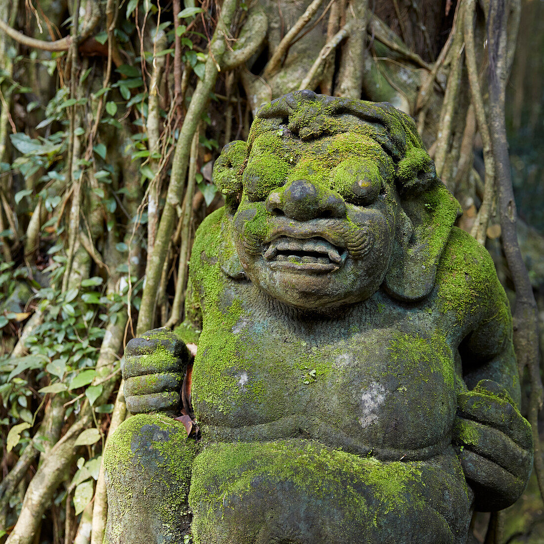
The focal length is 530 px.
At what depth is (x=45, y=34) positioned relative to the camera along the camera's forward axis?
3.14 meters

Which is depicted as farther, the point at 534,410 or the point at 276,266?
the point at 534,410

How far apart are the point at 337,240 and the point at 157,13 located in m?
2.11

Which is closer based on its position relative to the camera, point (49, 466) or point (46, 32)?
point (49, 466)

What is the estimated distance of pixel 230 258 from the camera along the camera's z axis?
174 cm

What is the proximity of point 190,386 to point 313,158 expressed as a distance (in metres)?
0.84

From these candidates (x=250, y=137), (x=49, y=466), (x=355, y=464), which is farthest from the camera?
(x=49, y=466)

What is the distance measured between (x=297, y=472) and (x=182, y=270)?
141 centimetres

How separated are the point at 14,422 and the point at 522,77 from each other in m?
7.52

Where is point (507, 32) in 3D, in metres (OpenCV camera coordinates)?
(1.28, -1.31, 2.90)

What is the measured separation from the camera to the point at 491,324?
1806 mm

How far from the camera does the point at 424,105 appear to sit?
2838 millimetres

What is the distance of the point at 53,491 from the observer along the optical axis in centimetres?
250

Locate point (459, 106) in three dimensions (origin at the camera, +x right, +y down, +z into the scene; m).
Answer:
(1.03, -0.91, 2.90)

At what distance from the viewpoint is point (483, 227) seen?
268 cm

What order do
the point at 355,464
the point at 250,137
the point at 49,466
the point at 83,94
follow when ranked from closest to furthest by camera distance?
1. the point at 355,464
2. the point at 250,137
3. the point at 49,466
4. the point at 83,94

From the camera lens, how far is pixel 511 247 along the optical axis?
255 cm

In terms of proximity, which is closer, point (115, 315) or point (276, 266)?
point (276, 266)

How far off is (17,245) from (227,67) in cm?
161

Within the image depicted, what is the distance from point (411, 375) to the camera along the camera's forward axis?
4.95 feet

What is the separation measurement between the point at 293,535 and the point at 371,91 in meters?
2.20

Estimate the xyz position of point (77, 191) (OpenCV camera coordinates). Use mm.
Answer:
(-1036, -429, 2836)

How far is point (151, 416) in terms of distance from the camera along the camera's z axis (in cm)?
162
